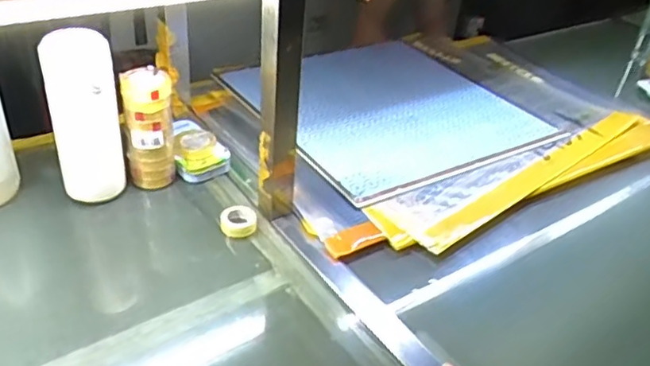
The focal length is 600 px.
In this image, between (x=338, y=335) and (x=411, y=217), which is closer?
(x=338, y=335)

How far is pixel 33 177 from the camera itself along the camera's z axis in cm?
65.4

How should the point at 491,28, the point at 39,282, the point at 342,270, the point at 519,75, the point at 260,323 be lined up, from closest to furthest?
the point at 260,323 → the point at 342,270 → the point at 39,282 → the point at 519,75 → the point at 491,28

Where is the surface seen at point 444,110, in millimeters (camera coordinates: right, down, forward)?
(166, -100, 832)

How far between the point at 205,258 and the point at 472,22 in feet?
4.735

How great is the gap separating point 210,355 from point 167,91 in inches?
10.76

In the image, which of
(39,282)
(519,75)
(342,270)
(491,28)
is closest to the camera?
(342,270)

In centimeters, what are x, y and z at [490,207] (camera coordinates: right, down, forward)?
(18.7, 2.7, 67.8)

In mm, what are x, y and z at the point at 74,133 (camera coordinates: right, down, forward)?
(-255, -51, 611)

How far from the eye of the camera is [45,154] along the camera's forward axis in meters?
0.648

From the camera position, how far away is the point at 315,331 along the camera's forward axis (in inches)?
21.35

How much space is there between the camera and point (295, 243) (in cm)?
64.7

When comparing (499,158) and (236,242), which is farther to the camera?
(499,158)

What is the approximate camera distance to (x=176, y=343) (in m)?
0.511

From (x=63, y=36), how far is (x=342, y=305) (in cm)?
36.4

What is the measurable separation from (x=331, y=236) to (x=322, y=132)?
19.9cm

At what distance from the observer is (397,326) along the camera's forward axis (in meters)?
0.556

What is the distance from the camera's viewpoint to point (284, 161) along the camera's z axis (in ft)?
2.048

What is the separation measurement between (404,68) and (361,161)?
28.8cm

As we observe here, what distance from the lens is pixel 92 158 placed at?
0.628m

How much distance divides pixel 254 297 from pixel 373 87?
47.7cm

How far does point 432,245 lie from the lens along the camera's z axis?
2.050 feet

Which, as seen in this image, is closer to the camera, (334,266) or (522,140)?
(334,266)
